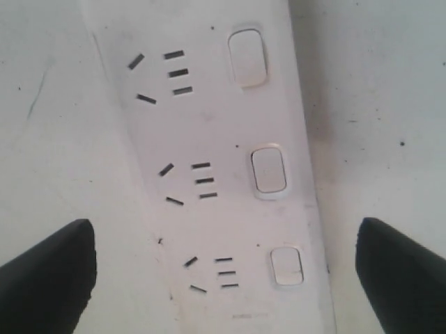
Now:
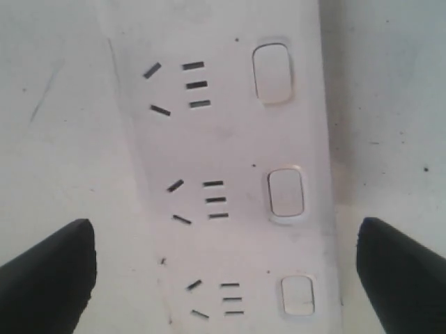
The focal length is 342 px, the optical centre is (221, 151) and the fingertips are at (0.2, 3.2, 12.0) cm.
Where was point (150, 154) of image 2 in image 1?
[140, 141]
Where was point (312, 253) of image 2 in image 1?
[297, 225]
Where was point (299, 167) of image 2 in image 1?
[278, 145]
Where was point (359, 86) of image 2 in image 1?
[334, 67]
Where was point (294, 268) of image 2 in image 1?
[281, 240]
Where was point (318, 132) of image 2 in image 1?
[293, 111]
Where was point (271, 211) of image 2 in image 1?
[256, 188]
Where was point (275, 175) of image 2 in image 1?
[258, 154]
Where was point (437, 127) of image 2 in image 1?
[411, 103]
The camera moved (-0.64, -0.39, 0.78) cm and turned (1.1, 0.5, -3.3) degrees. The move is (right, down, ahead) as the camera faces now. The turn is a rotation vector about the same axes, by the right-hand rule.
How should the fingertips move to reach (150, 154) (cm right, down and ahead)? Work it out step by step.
In image 1: (140, 141)
Lens distortion: small
With the camera's turn undone = (140, 141) rotated by (-1.1, -0.5, 3.3) degrees = (137, 143)
Shift in x = 137 − 150 = -13 px
Pixels from centre = 137 − 221 = -84 px
Depth = (focal length × move right − pixels from centre × move ahead) ÷ shift = (342 × (-0.64) − (-84) × 0.78) ÷ (-13) = (-218.88 − (-65.52)) ÷ (-13) = -153.36 ÷ (-13) = 11.8 cm
Right of the camera = (x − centre x) × depth ÷ focal length = (150 − 221) × 11.8 ÷ 342 = -2.4 cm
Down from the camera = (y − centre y) × depth ÷ focal length = (154 − 151) × 11.8 ÷ 342 = 0.1 cm
Offset = (right, down, depth) − fingertips = (-2.4, 0.1, 11.8) − (0.2, 3.2, 12.0) = (-2.6, -3.1, -0.2) cm
Is that point where the fingertips would close? no
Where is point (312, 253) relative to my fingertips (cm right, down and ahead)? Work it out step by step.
In image 1: (297, 225)
Lens distortion: small
With the camera's turn undone = (297, 225) rotated by (-1.1, -0.5, 3.3) degrees = (290, 236)
Shift in x = 290 − 312 = -22 px
Pixels from centre = 290 − 221 = 69 px
Depth = (focal length × move right − pixels from centre × move ahead) ÷ shift = (342 × (-0.64) − 69 × 0.78) ÷ (-22) = (-218.88 − 53.82) ÷ (-22) = -272.7 ÷ (-22) = 12.4 cm
Right of the camera = (x − centre x) × depth ÷ focal length = (312 − 221) × 12.4 ÷ 342 = 3.3 cm
Down from the camera = (y − centre y) × depth ÷ focal length = (253 − 151) × 12.4 ÷ 342 = 3.7 cm
Offset = (right, down, depth) − fingertips = (3.3, 3.7, 12.4) − (0.2, 3.2, 12.0) = (3.1, 0.5, 0.4) cm
Is that point where the fingertips would close? maybe
